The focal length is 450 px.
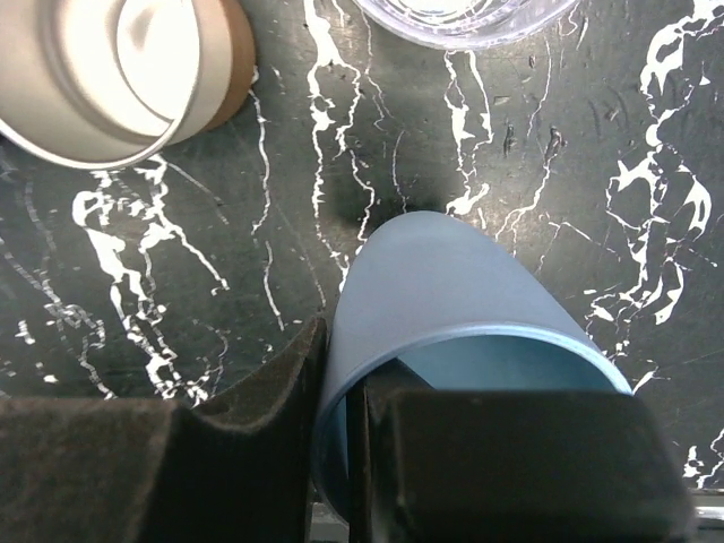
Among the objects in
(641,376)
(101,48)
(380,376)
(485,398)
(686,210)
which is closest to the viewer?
(485,398)

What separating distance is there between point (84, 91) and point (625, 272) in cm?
26.8

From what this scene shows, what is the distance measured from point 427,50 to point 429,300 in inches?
5.66

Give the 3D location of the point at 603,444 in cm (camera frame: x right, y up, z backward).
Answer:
(1.7, -1.2, -3.2)

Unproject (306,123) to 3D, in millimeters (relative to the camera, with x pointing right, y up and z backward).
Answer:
(-27, 73, -213)

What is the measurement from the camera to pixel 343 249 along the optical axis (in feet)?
0.78

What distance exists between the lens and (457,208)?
0.23 m

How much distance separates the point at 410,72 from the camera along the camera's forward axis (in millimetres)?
202

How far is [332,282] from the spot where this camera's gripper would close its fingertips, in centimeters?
9.7

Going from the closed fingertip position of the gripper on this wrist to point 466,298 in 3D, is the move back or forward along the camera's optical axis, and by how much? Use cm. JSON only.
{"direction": "back", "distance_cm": 5.0}

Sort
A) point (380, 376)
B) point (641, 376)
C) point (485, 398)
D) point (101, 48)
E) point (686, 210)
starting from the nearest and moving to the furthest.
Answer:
point (485, 398)
point (380, 376)
point (101, 48)
point (686, 210)
point (641, 376)

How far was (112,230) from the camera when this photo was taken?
0.784ft

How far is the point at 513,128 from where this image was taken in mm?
209

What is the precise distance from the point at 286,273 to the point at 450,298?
157 mm

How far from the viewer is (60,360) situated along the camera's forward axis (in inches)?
10.85

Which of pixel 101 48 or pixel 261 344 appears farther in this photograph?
pixel 261 344

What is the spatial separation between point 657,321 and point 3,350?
390 millimetres

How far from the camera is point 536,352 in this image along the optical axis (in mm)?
137

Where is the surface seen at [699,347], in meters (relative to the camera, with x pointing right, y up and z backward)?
(0.192, -0.041, -0.250)

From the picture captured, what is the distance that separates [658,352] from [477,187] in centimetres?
14.7

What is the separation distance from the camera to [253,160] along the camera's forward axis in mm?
221

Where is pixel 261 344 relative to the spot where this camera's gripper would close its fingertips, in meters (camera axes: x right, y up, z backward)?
(-0.052, -0.024, -0.114)

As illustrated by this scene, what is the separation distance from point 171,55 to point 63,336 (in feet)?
0.59

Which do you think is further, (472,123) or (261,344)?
(261,344)

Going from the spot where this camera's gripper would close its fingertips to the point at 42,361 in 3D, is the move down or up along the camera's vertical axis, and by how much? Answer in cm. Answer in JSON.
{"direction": "down", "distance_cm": 3.7}

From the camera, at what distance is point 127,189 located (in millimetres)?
230

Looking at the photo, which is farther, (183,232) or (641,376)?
(641,376)
